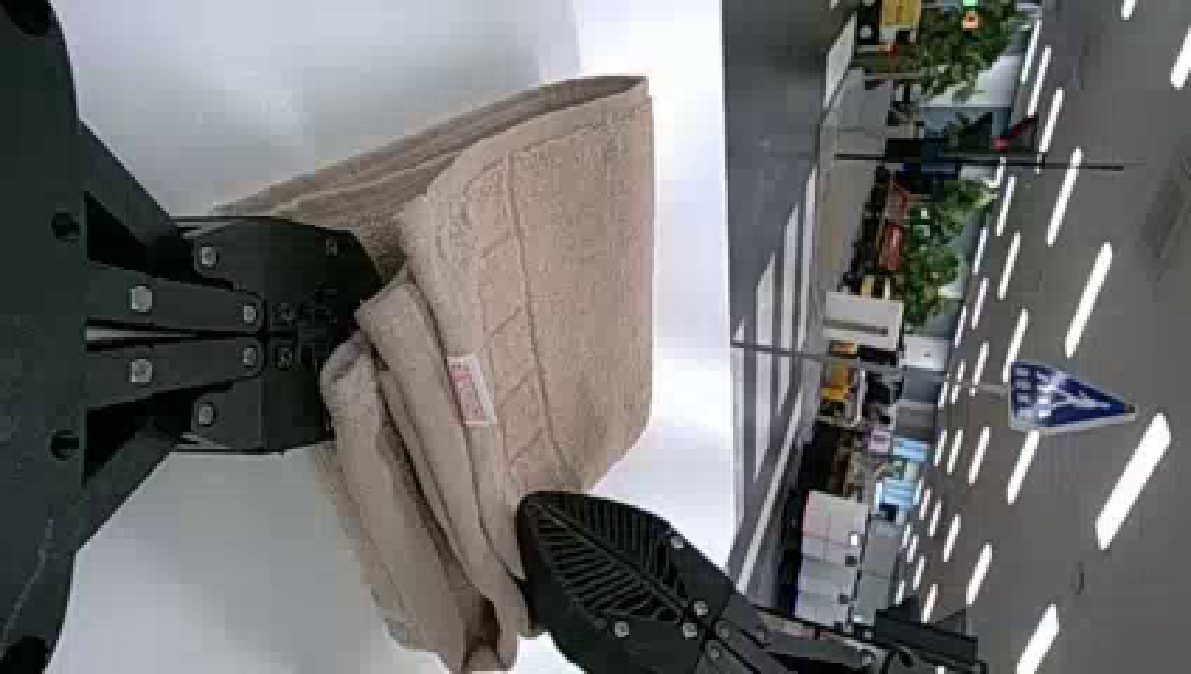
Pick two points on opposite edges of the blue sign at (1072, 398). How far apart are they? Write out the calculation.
Actual size ≈ 49.6 cm
Edges: (1009, 398), (1122, 398)
Size in pixels = 1122 − 1009 = 113 px
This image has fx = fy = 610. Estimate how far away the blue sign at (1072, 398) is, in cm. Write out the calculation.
Depth = focal length × actual size / size in pixels = 610 × 49.6 / 113 = 267.8 cm
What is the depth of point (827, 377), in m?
8.754
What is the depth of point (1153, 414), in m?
4.298
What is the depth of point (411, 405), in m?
0.174
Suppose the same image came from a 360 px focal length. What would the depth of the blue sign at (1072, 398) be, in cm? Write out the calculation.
Depth = focal length × actual size / size in pixels = 360 × 49.6 / 113 = 158.0 cm
